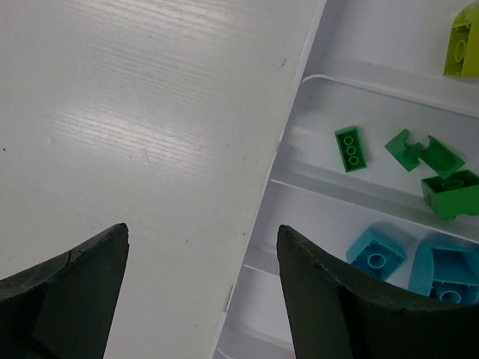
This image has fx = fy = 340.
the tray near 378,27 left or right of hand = right
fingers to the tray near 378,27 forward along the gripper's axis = 15.4 cm
